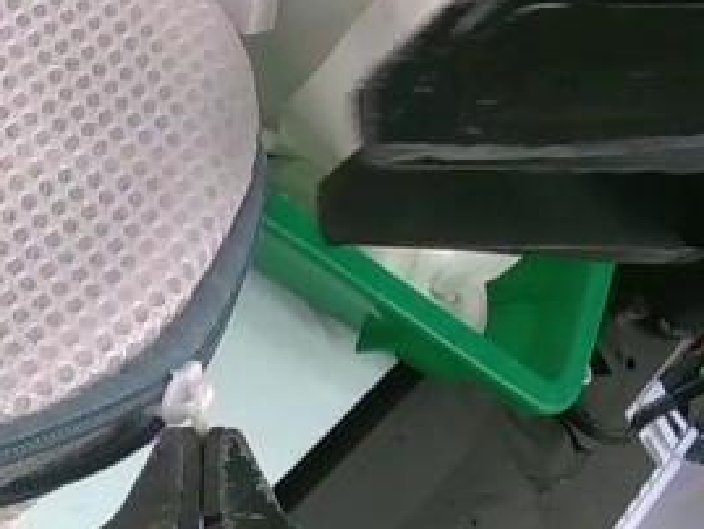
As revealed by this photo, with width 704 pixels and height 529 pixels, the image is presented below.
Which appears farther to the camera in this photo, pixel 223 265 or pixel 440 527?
pixel 440 527

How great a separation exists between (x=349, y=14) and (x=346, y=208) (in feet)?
0.436

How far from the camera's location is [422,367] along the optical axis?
399 mm

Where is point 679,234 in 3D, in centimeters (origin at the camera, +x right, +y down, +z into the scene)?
(6.1, -0.6, 20.3)

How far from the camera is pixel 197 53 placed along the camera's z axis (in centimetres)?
17.7

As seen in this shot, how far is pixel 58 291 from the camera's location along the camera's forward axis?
5.61 inches

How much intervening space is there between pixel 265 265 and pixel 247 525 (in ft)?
0.851

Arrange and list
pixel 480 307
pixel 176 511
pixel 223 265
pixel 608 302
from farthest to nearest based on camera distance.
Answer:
pixel 608 302
pixel 480 307
pixel 223 265
pixel 176 511

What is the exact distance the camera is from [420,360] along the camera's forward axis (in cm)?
38.6

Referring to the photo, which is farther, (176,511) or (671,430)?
(671,430)

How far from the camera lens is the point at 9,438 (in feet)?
0.408

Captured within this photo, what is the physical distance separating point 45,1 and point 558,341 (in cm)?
25.8

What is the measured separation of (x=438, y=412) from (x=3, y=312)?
0.960ft

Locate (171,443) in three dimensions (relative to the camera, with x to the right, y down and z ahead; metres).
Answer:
(-0.024, 0.024, 0.134)

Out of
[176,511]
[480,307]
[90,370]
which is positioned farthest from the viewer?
[480,307]

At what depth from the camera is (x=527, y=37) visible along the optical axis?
13.6 cm

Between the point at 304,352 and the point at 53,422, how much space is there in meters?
0.252

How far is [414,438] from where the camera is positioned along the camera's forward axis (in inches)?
15.85

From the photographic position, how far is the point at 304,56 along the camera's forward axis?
30.7 cm

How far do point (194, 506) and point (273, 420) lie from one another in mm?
259

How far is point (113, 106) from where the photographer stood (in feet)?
0.545

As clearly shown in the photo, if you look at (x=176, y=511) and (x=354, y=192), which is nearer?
(x=176, y=511)

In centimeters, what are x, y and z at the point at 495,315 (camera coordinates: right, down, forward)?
(5.5, 1.9, 41.4)
